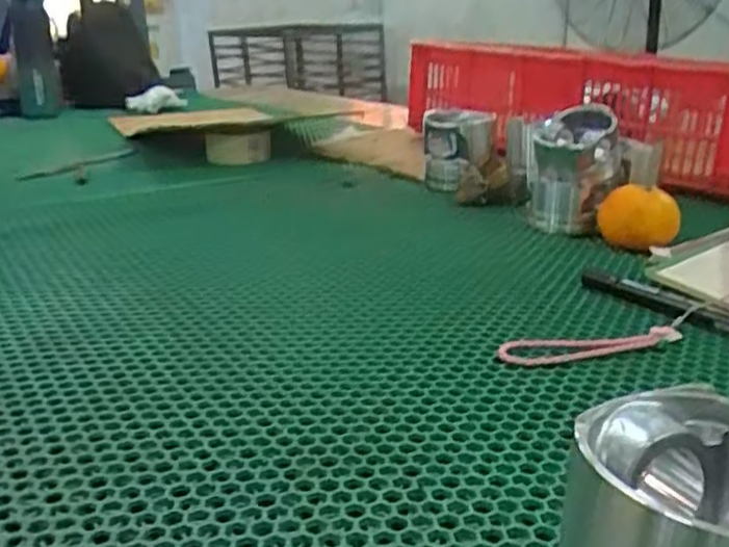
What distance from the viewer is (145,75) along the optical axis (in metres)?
1.677

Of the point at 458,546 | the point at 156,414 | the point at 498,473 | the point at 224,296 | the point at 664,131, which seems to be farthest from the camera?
the point at 664,131

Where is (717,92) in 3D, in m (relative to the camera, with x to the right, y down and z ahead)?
(0.421, -0.217, 0.905)

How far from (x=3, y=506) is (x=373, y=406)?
0.653ft

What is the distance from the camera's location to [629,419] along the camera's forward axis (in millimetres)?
271

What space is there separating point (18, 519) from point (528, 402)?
0.278 metres

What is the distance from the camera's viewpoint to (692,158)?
918 millimetres

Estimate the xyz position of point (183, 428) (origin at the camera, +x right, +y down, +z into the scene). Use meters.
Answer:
(-0.101, 0.087, 0.422)

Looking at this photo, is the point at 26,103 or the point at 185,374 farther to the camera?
the point at 26,103

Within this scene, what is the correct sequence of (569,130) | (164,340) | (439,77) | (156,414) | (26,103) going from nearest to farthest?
(156,414)
(164,340)
(569,130)
(439,77)
(26,103)

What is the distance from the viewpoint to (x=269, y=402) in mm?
454

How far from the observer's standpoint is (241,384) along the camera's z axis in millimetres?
473

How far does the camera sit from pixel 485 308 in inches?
23.62

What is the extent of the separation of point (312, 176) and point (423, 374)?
0.638 m

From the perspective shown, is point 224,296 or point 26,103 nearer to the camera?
point 224,296

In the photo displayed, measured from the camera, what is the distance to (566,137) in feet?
2.583

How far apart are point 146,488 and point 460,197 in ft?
1.966

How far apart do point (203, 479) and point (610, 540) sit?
0.203m

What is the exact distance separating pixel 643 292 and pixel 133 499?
0.413 metres

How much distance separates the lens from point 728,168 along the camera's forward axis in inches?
34.07

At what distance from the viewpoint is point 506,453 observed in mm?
398

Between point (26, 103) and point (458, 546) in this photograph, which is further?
point (26, 103)

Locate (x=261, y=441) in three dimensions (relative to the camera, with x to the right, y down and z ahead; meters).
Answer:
(-0.056, 0.091, 0.409)
